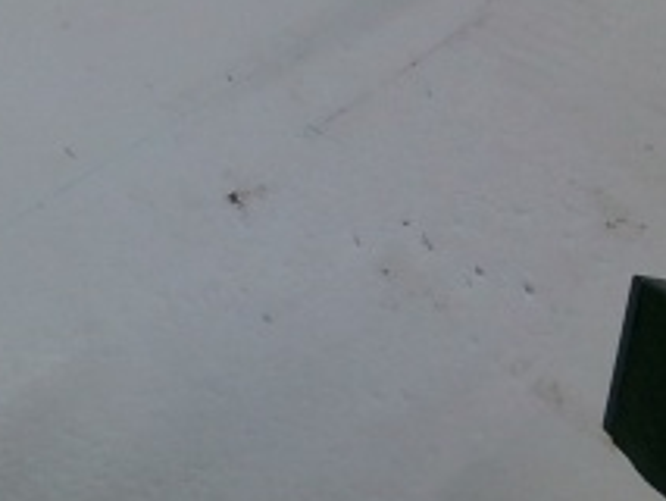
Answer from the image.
[request] What is the depth value of pixel x=167, y=64?
[reply] 0.246 m
[request] Compute the depth of pixel x=145, y=446 in camera coordinates.
[reply] 0.158 m
[request] Judging from the image, how far is pixel x=54, y=364 from pixel x=170, y=392?
[reply] 0.032 m
[request] Tell which is farther away: pixel x=589, y=98 or pixel x=54, y=364.
[reply] Pixel x=589, y=98
[request] Compute the norm of the vector from pixel x=60, y=195 to pixel x=658, y=223.
[reply] 0.184 m
[request] Please identify which of pixel x=658, y=223 and pixel x=170, y=392 is nearest the camera.
[reply] Pixel x=170, y=392
[request] Please compute the straight-line distance between pixel x=589, y=98 and pixel x=167, y=64.
[reply] 0.152 m
[request] What is the depth value of pixel x=60, y=195?
[reply] 0.201 m
